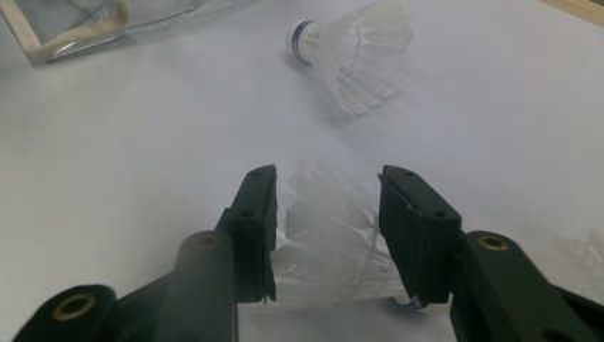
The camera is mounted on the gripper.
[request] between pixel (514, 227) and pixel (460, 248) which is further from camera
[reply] pixel (514, 227)
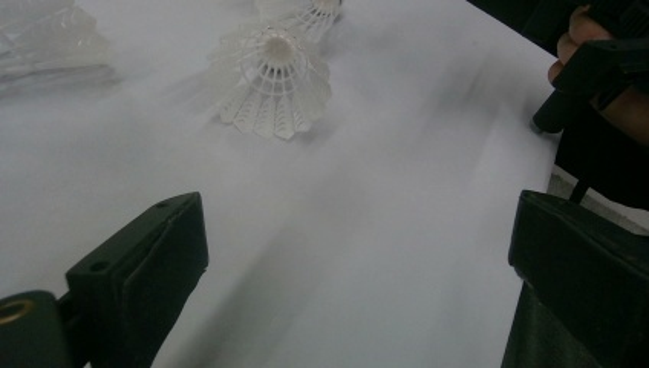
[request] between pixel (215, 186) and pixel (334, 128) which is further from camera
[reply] pixel (334, 128)
